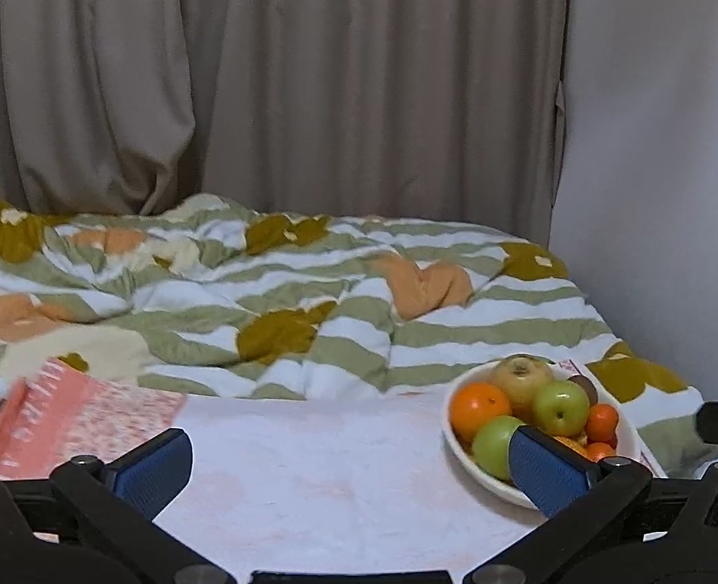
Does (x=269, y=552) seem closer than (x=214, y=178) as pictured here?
Yes

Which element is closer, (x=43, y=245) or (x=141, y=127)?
(x=43, y=245)

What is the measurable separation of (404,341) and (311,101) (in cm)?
82.9

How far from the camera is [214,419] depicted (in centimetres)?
47.7

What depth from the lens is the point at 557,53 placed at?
133.4 cm

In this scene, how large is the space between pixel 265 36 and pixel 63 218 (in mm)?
789

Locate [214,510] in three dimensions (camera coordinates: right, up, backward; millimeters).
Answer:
(-119, -179, -378)

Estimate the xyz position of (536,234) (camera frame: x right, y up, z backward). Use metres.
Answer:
(0.576, 0.192, -1.575)

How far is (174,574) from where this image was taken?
0.060 m

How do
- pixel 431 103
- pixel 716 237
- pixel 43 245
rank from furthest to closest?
pixel 431 103 → pixel 43 245 → pixel 716 237

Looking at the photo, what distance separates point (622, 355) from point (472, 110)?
99.9 centimetres

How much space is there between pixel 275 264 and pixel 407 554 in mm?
892

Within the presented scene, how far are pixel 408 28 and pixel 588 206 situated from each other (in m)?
0.729

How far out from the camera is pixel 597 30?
1.157 metres

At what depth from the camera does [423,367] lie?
2.931 ft

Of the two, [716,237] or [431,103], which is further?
[431,103]

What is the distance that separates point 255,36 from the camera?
1279 millimetres

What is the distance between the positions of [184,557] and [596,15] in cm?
151.9

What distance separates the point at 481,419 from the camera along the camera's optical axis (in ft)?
1.405

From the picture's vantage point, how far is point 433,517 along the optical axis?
387 mm

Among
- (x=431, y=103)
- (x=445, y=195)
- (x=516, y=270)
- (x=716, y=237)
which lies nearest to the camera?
(x=716, y=237)

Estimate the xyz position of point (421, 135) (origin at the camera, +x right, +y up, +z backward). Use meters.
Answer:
(0.193, 0.483, -1.506)

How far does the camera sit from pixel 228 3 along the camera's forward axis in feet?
3.952
